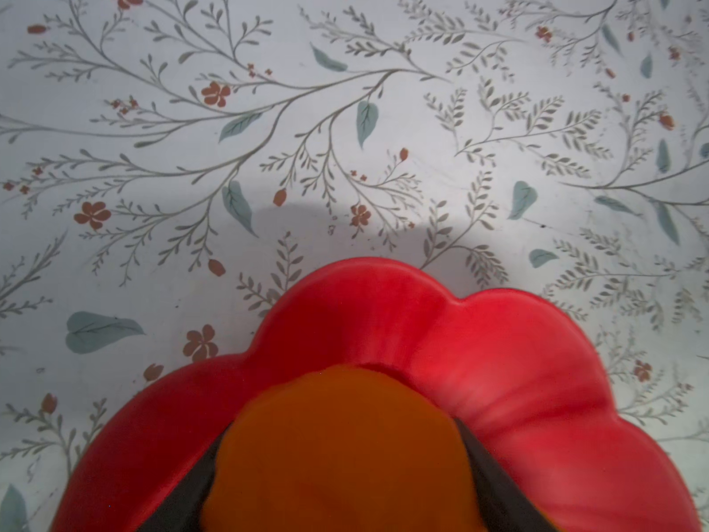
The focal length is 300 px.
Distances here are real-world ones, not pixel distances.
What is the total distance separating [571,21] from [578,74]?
0.158 feet

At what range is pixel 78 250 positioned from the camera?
139 millimetres

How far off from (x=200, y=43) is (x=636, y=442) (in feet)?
0.964

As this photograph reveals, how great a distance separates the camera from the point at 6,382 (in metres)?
0.123

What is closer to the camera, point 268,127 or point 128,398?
point 128,398

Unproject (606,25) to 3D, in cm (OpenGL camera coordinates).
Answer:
(21.9, 19.5, -26.9)

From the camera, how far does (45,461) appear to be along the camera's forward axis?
12.1 centimetres

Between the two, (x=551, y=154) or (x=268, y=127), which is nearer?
(x=268, y=127)

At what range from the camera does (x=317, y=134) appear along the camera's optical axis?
182 millimetres

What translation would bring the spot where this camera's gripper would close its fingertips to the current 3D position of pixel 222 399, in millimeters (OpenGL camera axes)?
(-43, 6, -12)

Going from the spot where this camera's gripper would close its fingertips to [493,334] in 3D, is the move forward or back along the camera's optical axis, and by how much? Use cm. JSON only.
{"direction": "forward", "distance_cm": 4.7}

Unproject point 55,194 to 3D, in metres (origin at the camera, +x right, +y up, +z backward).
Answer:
(-0.147, 0.033, -0.140)

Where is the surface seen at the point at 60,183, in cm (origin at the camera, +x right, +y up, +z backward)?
(-14.6, 3.8, -14.2)

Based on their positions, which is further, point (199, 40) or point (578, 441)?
point (199, 40)

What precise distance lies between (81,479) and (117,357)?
0.061 meters

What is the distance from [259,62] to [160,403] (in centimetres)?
18.0

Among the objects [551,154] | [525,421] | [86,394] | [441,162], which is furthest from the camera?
[551,154]

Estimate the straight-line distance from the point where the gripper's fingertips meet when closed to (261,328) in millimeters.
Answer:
44

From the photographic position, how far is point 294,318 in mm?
113

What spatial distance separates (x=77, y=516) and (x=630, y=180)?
0.359m

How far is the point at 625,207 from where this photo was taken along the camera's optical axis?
233 millimetres

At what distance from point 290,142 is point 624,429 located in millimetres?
211

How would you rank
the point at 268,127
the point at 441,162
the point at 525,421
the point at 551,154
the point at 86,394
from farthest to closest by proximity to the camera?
the point at 551,154 > the point at 441,162 > the point at 268,127 > the point at 525,421 > the point at 86,394

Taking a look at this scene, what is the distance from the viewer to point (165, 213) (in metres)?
0.152

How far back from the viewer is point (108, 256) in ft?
0.464

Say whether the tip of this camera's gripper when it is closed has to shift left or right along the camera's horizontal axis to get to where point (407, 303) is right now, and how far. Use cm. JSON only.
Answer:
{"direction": "right", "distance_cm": 2.7}

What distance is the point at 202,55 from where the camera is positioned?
0.566 ft
